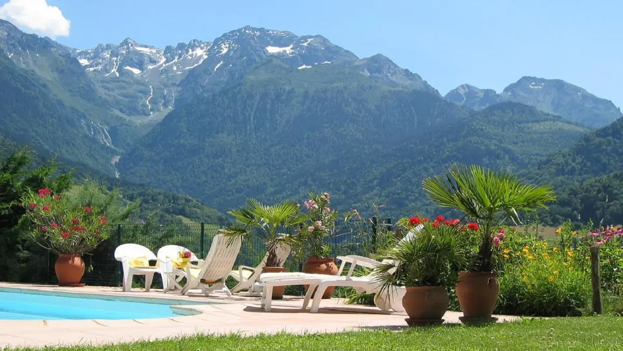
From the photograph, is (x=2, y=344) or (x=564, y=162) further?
(x=564, y=162)

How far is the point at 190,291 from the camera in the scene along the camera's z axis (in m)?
11.8

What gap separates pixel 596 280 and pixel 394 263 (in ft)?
7.38

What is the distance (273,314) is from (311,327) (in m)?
1.62

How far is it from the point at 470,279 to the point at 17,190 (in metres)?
12.3

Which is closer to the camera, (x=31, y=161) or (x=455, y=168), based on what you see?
(x=455, y=168)

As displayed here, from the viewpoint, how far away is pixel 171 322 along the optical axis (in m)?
6.54

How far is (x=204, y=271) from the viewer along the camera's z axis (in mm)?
10602

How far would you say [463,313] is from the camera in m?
6.52

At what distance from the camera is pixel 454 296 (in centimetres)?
848

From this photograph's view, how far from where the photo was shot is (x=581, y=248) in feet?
29.3

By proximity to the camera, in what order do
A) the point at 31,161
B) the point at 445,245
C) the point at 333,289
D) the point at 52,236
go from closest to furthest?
1. the point at 445,245
2. the point at 333,289
3. the point at 52,236
4. the point at 31,161

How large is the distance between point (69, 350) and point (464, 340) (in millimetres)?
2535

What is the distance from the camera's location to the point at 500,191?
6301 mm

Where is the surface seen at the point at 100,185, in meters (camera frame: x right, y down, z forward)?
(-5.06, 0.25, 17.34)

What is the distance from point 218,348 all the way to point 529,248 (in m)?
5.51

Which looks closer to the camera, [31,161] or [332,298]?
[332,298]

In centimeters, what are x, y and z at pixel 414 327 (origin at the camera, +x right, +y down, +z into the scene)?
(86, 126, 602)

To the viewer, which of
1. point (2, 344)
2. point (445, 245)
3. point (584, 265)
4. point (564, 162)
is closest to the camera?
point (2, 344)

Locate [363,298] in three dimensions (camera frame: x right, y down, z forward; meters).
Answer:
(0.68, 1.59, 9.38)

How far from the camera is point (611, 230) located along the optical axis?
9047mm

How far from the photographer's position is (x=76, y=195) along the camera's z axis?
16594 mm

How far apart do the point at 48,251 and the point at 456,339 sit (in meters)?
12.1
